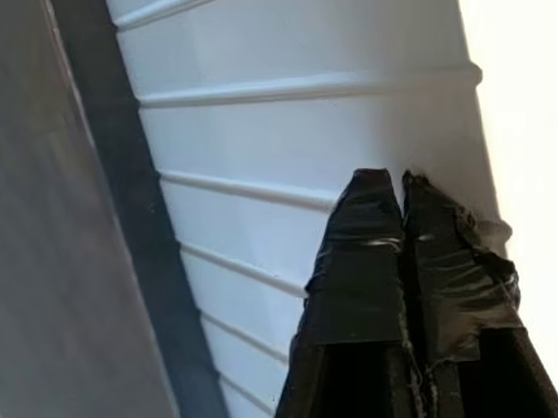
From the viewpoint of this shot, is the spot at pixel (56, 360) under 80 centimetres away? Yes.
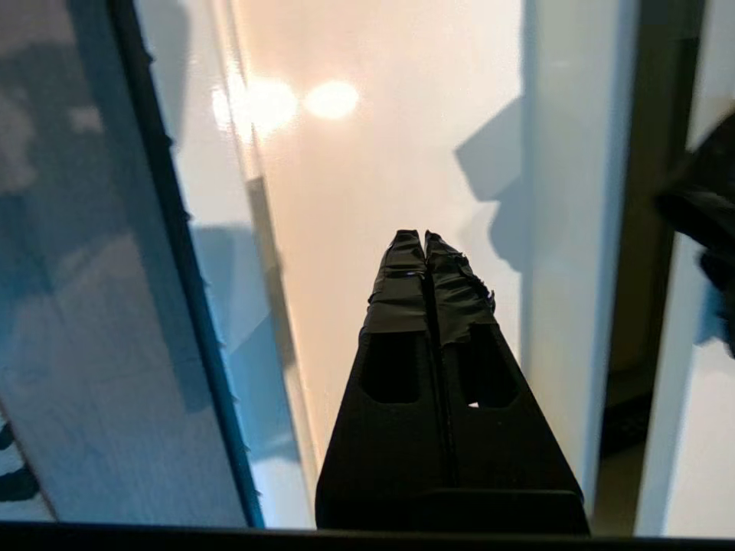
From the viewpoint of this shot, is the spot at pixel (547, 224) under 15 centimetres away? No.
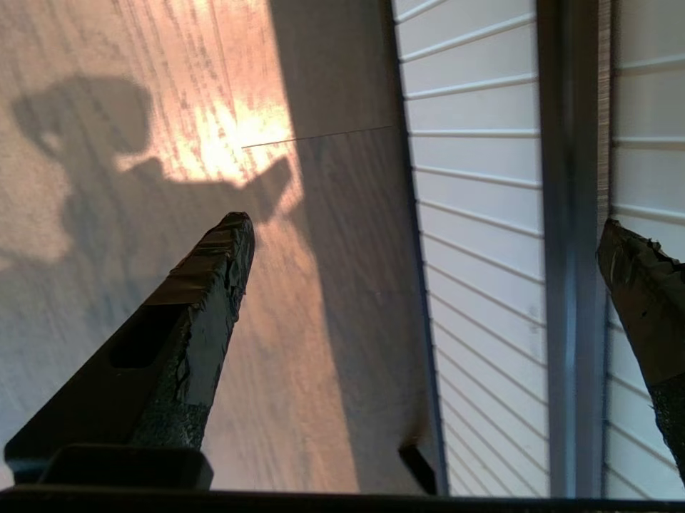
From the viewpoint of this shot, is the spot at pixel (345, 387) under 63 centimetres away? Yes.
